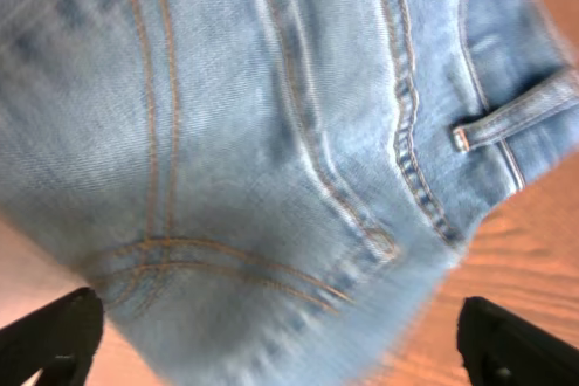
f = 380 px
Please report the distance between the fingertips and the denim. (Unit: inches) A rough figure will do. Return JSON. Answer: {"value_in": 4}
